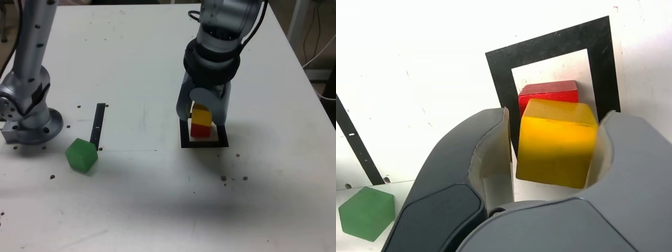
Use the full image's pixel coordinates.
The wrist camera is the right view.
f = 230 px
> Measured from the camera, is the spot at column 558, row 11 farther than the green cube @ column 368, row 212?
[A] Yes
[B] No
B
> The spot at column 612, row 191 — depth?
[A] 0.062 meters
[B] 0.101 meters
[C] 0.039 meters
A
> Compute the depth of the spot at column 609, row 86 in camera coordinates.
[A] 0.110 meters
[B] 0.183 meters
B
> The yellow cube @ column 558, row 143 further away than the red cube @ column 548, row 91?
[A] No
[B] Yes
A
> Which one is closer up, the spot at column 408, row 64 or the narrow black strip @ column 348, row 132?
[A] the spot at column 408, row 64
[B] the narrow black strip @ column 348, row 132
A
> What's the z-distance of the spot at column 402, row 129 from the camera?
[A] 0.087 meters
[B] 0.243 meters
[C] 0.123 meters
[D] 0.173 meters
B
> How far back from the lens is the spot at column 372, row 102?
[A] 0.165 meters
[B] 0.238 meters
B
